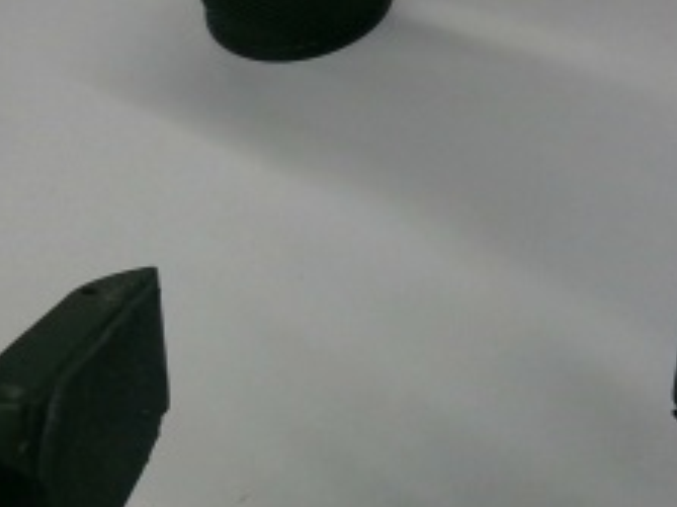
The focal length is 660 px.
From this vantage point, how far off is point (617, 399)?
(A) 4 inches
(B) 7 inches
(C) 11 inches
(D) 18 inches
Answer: B
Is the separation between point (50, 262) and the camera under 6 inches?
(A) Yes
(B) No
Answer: B
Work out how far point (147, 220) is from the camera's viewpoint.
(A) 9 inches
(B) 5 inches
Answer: A
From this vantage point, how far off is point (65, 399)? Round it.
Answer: 3 inches
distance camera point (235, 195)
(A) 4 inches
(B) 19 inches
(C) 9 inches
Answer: C
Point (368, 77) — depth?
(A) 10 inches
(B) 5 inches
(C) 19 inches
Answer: A
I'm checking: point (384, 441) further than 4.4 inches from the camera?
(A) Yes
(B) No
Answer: A
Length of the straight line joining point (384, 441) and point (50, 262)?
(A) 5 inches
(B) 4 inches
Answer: A
